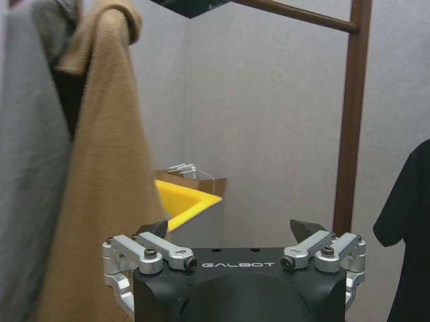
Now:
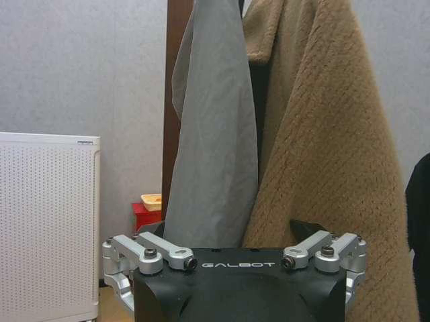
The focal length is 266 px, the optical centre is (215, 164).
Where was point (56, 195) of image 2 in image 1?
out of view
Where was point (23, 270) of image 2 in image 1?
out of view
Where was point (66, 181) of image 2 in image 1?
out of view
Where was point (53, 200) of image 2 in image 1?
out of view
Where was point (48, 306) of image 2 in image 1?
out of view
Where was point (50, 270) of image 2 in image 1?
out of view
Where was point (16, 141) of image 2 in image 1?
out of view
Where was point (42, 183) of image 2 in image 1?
out of view
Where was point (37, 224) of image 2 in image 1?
out of view
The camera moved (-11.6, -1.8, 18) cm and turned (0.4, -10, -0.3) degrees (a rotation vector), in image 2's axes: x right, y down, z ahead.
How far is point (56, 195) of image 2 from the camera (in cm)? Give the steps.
In image 1: out of view, so can't triangulate
Depth ≈ 127.6 cm
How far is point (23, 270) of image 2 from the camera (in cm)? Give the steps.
In image 1: out of view, so can't triangulate
Depth ≈ 125.1 cm
